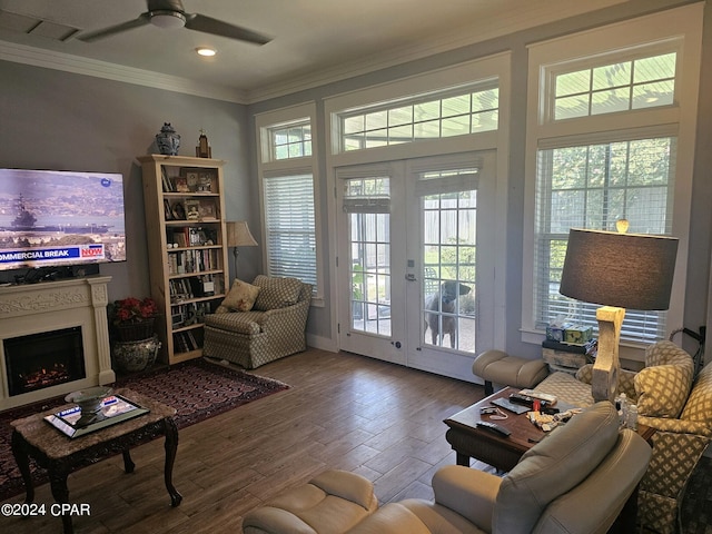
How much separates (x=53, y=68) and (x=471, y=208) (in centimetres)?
397

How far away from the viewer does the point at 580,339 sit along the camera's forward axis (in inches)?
130

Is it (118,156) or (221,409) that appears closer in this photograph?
(221,409)

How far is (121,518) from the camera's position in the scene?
8.07ft

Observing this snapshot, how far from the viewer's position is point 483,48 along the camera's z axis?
3.82 m

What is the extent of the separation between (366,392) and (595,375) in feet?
7.36

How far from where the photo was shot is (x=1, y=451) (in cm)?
317

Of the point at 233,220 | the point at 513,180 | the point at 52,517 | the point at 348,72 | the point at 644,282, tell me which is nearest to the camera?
the point at 644,282

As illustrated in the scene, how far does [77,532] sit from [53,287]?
2.35 meters

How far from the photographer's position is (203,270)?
17.2ft

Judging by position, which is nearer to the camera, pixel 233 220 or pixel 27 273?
pixel 27 273

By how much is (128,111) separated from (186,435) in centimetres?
333

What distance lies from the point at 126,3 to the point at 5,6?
81cm

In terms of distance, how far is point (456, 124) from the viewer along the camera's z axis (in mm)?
4105

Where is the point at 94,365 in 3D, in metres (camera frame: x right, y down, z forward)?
(-2.41, 0.91, 4.34)

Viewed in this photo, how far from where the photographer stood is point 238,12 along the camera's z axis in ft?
11.4

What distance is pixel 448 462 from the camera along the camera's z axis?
295 cm

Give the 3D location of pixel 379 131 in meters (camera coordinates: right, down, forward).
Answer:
(0.24, -1.33, 4.65)

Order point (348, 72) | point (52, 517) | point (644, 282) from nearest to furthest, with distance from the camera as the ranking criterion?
point (644, 282), point (52, 517), point (348, 72)

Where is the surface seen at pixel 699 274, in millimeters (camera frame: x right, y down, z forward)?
(2178, 46, 2990)

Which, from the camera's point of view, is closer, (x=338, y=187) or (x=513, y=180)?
(x=513, y=180)

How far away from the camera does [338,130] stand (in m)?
4.99

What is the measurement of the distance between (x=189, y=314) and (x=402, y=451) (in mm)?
3100
